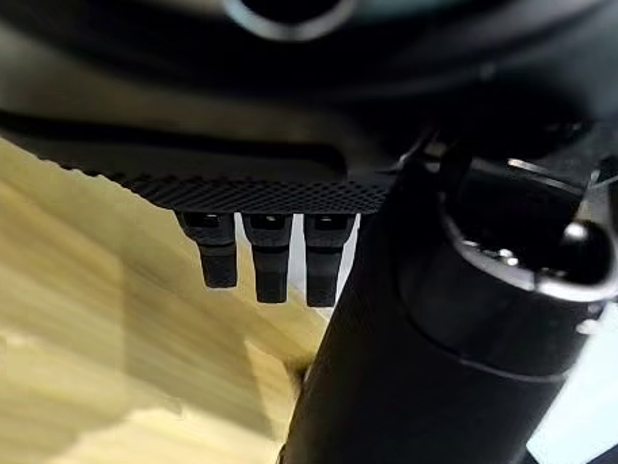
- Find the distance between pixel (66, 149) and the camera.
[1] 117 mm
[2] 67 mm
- 2
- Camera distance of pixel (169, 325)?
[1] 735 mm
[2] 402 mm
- 2
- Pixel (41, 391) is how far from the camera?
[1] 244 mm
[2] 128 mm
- 1
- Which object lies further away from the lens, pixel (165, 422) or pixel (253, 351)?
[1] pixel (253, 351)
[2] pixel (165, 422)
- 1
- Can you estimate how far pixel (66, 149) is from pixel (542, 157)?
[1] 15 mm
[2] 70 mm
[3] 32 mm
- 2
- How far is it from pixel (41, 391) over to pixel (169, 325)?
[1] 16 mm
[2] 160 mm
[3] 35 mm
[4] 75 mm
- 2
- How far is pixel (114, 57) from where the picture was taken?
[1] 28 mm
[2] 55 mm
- 2
